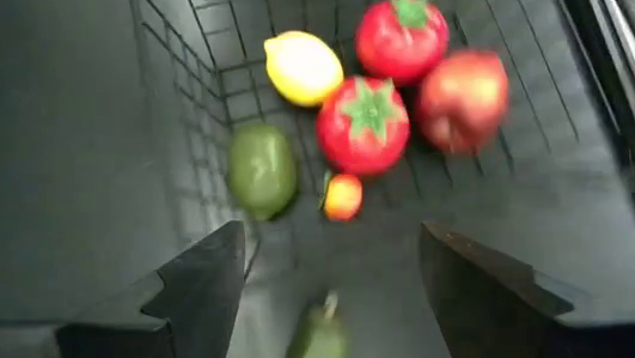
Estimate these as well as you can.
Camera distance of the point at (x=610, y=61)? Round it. 34 cm
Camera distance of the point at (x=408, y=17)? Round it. 29 cm
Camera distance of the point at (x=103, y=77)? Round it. 34 cm
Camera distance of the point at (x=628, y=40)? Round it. 34 cm
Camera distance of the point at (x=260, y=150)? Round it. 28 cm
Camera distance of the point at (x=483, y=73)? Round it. 28 cm
